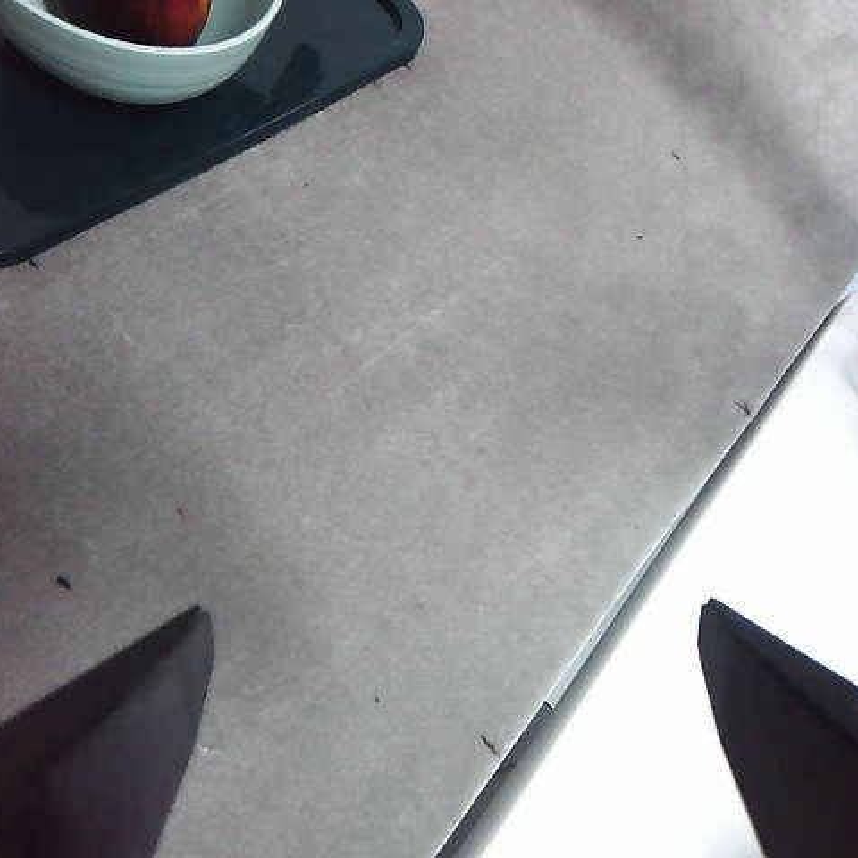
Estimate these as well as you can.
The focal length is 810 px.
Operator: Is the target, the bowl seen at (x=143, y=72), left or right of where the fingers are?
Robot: Left, no doubt.
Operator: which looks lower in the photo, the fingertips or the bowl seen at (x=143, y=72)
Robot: In the photo, the fingertips appear lower than the bowl seen at (x=143, y=72).
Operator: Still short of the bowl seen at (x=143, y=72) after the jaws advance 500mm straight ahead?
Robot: no
